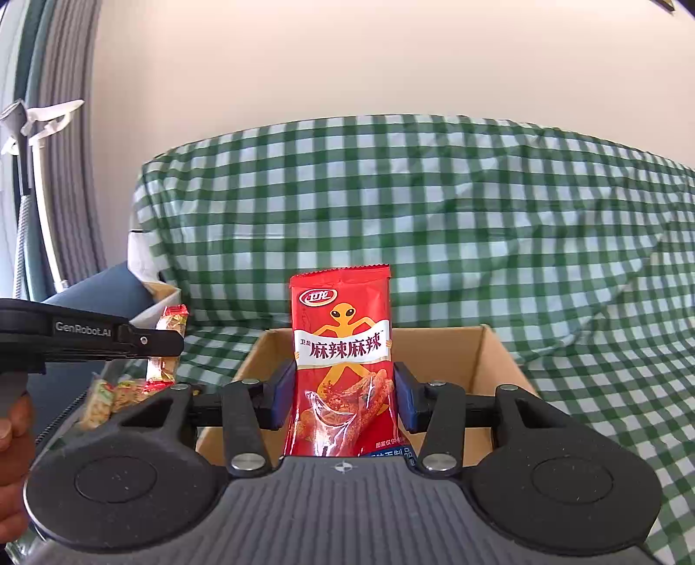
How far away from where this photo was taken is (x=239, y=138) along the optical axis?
62.7cm

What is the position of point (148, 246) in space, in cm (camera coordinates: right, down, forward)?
(-41.3, -9.6, 59.2)

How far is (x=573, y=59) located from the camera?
1.816ft

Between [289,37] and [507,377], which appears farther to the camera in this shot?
[289,37]

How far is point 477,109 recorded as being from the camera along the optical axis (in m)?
0.654

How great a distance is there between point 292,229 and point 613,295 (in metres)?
0.681

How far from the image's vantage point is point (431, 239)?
0.587 meters

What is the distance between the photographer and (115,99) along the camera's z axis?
71.7 cm

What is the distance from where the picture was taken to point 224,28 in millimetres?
637

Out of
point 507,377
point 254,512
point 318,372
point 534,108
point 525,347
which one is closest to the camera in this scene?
point 254,512

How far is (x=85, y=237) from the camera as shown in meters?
0.821

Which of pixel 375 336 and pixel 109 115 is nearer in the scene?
pixel 375 336

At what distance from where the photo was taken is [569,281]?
546mm

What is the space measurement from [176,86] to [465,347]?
0.971m

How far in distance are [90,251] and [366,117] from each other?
96.5 cm

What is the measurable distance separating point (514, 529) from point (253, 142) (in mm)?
718

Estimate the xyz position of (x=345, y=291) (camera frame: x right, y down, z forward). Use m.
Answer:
(0.001, 0.000, 0.169)

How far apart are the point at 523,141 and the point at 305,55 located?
0.561 meters

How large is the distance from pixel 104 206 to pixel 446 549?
121.2 centimetres

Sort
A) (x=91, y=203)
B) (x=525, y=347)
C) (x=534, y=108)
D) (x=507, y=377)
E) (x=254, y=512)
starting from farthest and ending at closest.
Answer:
(x=91, y=203) > (x=534, y=108) > (x=525, y=347) > (x=507, y=377) > (x=254, y=512)

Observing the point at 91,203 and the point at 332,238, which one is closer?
the point at 332,238

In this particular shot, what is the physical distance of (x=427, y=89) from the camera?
656 mm

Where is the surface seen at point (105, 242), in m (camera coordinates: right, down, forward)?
(-0.828, -0.173, 0.897)
